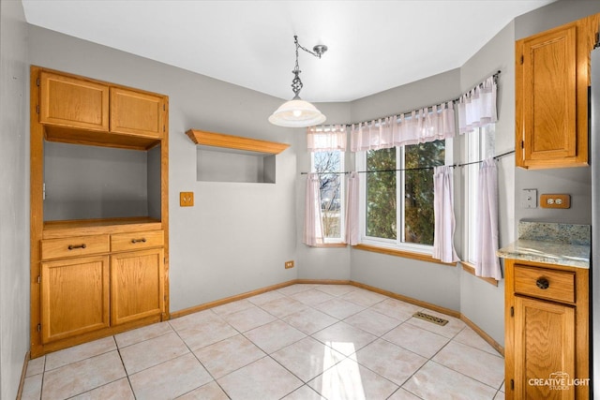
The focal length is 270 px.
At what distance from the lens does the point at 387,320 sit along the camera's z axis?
2.81m

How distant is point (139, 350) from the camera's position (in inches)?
89.4

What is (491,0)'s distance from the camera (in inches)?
75.5

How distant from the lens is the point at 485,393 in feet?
5.78

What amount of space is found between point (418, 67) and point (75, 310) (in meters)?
4.00

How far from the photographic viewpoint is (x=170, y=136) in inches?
112

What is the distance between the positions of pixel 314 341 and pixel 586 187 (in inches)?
91.0

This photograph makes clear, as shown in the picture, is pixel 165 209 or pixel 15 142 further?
pixel 165 209

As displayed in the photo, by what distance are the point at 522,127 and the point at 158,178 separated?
315 centimetres

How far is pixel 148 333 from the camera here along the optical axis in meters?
2.55

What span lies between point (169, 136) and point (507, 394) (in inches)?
133

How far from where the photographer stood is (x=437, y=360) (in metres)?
2.12

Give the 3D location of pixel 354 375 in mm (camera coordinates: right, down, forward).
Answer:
(394, 1259, 1958)

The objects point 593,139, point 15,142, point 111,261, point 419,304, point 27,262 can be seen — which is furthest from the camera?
point 419,304

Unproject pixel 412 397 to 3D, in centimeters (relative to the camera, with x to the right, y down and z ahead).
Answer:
(72, 125, 173)

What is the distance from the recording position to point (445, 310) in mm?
2969

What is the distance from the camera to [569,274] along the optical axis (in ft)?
4.48

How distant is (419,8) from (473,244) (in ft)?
7.16

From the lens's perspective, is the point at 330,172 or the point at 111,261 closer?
the point at 111,261

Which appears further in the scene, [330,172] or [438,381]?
[330,172]

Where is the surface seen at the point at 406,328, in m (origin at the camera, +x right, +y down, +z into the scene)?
(1.03, 1.25, 2.65)

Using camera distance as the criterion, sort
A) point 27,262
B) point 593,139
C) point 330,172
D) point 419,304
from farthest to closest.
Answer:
point 330,172
point 419,304
point 27,262
point 593,139

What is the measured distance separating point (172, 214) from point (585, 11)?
371cm
